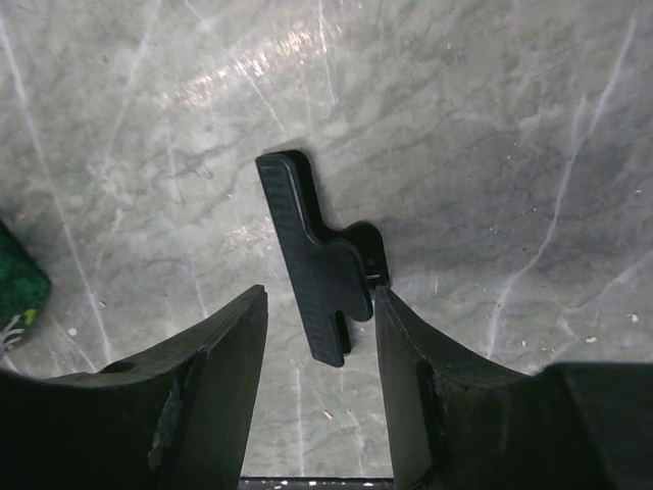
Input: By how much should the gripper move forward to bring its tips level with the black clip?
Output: 1.3cm
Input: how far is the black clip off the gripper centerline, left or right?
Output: right by 0.5cm
